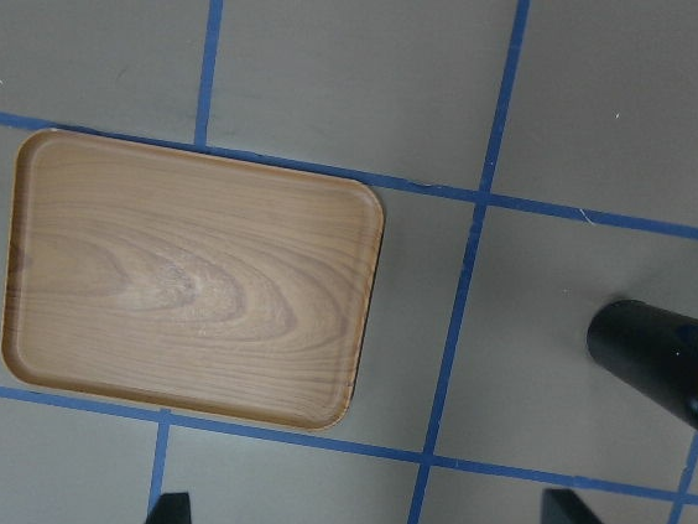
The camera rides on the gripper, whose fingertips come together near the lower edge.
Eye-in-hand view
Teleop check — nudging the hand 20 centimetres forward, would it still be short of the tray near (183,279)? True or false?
True
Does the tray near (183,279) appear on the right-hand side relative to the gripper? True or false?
False
